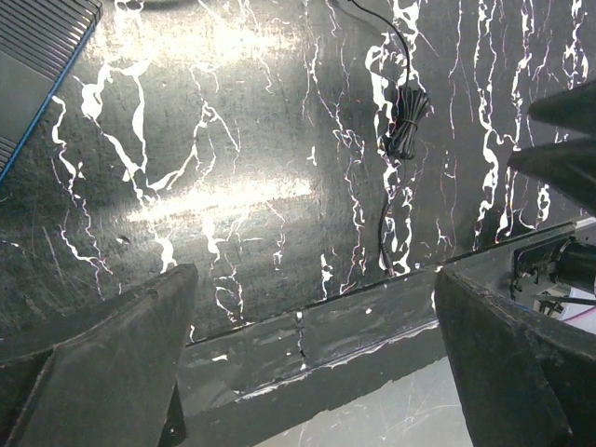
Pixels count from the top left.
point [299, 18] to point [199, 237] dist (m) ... 0.179
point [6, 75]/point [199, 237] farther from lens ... point [199, 237]
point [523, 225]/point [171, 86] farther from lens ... point [523, 225]
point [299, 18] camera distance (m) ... 0.301
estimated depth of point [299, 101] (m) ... 0.316
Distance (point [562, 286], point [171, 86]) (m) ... 0.534
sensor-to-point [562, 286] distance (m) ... 0.519
